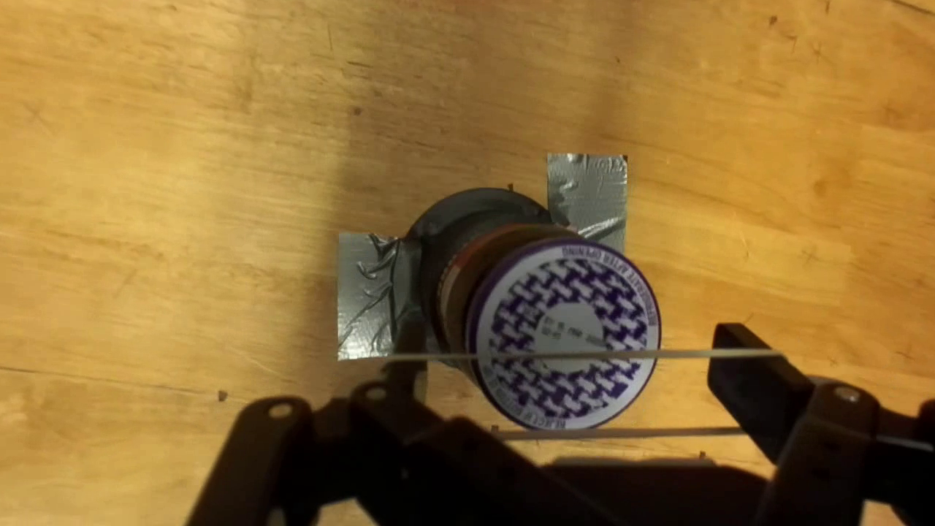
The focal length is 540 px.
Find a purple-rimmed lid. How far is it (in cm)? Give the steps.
Pixel: (563, 298)
Edge pixels: (465, 334), (659, 334)
Span in pixels = 659 - 465 = 194 px
Physical span ≈ 6.6 cm
Depth = focal length × physical span / span in pixels = 540 × 6.6 / 194 = 18.4 cm
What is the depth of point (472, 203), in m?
0.30
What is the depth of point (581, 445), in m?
0.34
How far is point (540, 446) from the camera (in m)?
0.33
